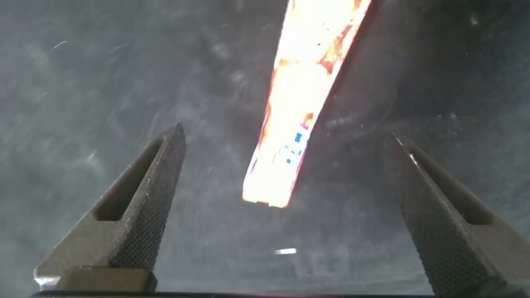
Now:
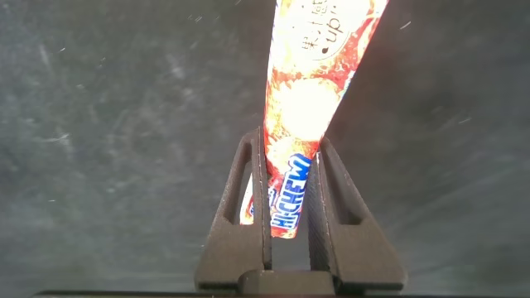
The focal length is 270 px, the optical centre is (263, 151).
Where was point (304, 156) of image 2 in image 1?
moved
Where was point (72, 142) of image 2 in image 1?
[102, 161]
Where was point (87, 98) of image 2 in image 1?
[105, 105]
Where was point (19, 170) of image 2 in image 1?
[55, 197]
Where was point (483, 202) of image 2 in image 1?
out of view
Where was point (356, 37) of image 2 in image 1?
moved
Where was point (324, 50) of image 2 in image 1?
moved
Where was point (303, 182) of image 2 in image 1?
moved
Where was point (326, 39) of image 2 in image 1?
moved
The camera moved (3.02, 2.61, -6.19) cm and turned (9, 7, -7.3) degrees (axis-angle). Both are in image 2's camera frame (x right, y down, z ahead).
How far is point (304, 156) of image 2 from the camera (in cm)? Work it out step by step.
In image 1: it moved, so can't triangulate
Estimated depth ≈ 10.7 cm
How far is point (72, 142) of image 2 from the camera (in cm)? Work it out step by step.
In image 1: (102, 161)
Lens distortion: small
Corrected for the turn = (102, 161) rotated by (-9, -7, 7.3) degrees = (48, 182)
Shift in y = 182 - 142 = 40 px
Pixels from centre = 182 - 151 = 31 px
Depth = (focal length · move down - pixels from centre · move ahead) / shift = (270 · 2.61 - 31 · (-6.19)) / 40 = (704.7 - (-191.89)) / 40 = 896.59 / 40 = 22.4 cm
